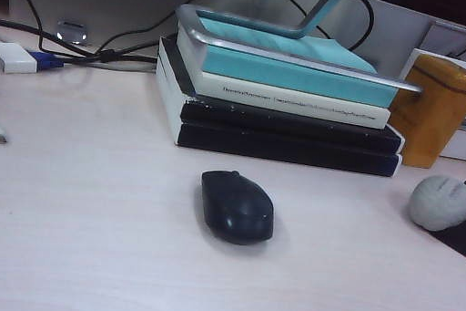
Planning a pinch grasp: is the black mouse narrower than the 5cm finger gap? (yes/no) Answer: no
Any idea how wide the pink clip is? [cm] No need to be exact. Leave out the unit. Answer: no pink clip visible
